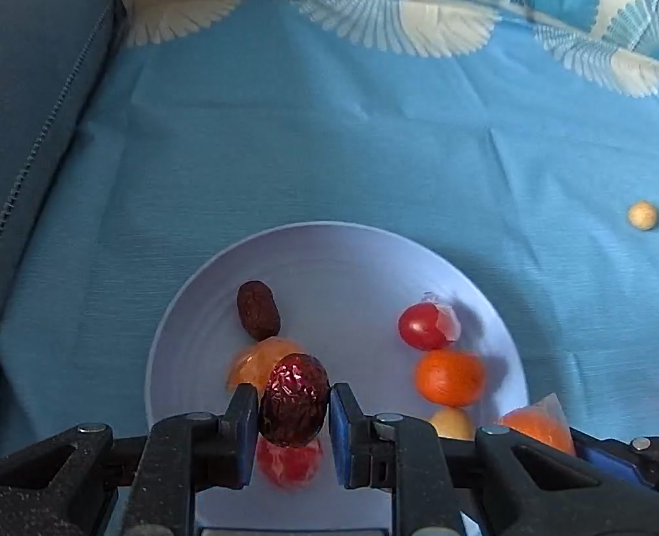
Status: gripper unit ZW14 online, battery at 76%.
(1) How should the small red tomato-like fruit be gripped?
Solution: Gently, to avoid crushing it
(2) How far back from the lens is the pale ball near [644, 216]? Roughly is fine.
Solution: 37cm
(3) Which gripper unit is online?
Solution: ZW14
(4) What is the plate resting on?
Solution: A blue cloth
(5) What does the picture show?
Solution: A gripper holds a shiny dark-red date above a pale plate of small fruits on a blue cloth.
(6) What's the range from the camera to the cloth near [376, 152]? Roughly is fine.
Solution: 37cm
